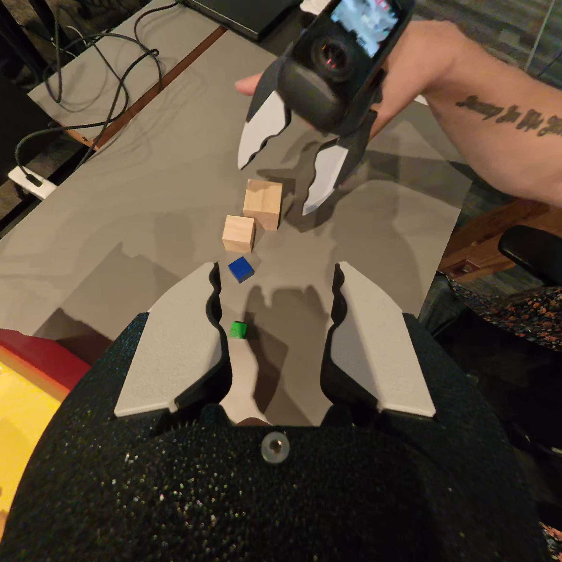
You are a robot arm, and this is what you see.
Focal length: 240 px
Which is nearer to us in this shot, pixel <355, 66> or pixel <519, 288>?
pixel <355, 66>

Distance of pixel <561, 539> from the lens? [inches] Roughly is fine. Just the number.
9

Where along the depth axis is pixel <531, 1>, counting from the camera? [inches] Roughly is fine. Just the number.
82

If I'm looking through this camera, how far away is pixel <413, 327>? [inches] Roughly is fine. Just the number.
3

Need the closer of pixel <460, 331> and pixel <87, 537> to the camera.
pixel <87, 537>

